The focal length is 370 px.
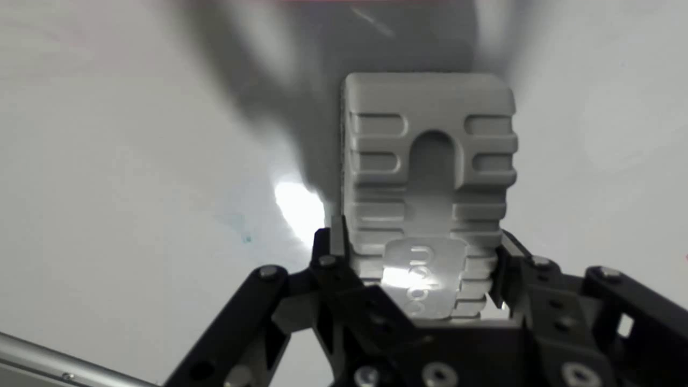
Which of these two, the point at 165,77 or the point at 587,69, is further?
the point at 587,69

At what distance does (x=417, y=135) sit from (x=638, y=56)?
116mm

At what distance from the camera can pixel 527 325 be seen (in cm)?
9.0

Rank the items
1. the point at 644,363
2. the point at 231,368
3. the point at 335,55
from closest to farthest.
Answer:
the point at 231,368 → the point at 644,363 → the point at 335,55

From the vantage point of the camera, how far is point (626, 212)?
0.206 meters

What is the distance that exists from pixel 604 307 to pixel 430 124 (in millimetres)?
77

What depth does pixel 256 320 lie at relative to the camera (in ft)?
0.312

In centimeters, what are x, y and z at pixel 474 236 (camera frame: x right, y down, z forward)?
(5.1, 1.6, 13.7)

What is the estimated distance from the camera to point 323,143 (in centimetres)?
16.2

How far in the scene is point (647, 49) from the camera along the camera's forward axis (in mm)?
159

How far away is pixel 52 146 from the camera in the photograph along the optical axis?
146 mm

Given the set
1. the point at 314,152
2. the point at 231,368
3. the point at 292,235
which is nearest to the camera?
the point at 231,368

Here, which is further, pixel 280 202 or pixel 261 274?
pixel 280 202

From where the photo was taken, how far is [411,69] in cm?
15.0

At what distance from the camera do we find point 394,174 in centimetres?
12.7

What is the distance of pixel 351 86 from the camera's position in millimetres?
126

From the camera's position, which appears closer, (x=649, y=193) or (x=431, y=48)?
(x=431, y=48)

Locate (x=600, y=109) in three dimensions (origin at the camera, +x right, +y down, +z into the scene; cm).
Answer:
(12.1, -3.9, 17.0)

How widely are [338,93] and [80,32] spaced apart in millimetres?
94

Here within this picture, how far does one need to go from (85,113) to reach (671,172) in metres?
0.279

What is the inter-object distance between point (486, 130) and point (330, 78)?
63 millimetres

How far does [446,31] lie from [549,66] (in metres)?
0.050

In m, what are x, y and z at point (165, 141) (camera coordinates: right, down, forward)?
(-0.071, -0.021, 0.150)
